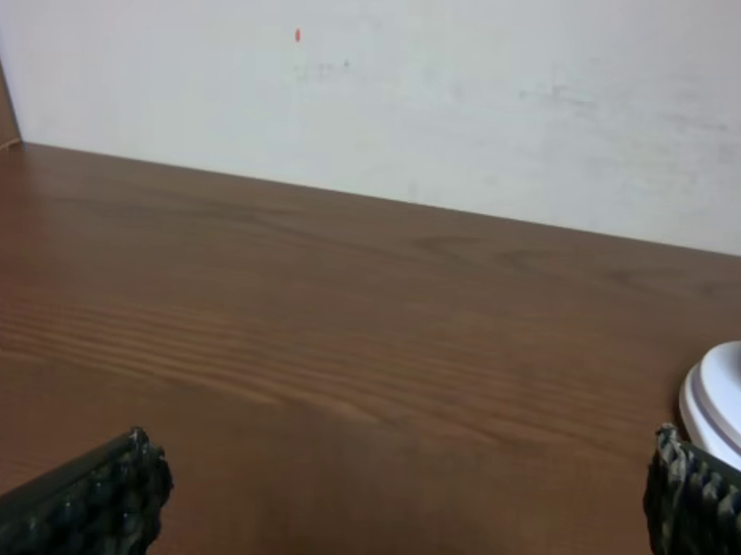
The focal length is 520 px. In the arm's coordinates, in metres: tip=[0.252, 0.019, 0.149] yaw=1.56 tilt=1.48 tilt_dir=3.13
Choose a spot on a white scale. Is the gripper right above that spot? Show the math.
White scale: at (733, 427)
Going straight down, the gripper lands: below the picture
Gap right in the picture ≈ 0.201 m
Gap up in the picture ≈ 0.147 m
Picture right, in the arm's axes = (cos(yaw), sin(yaw)) = (cos(1.56), sin(1.56)) = (0.011, 1.000)
Picture up, in the arm's axes = (-sin(yaw), cos(yaw)) = (-1.000, 0.011)
Move = gap right × picture right + gap up × picture up = 0.201 × (0.011, 1.000) + 0.147 × (-1.000, 0.011) = (-0.145, 0.203) m
Goal = tip + move = (0.252, 0.019) + (-0.145, 0.203) = (0.107, 0.222) m
Length of the move = √((-0.145)² + 0.203²) = 0.249 m
Lined up (within 0.02 m)? 0.249 ≥ 0.02, so no
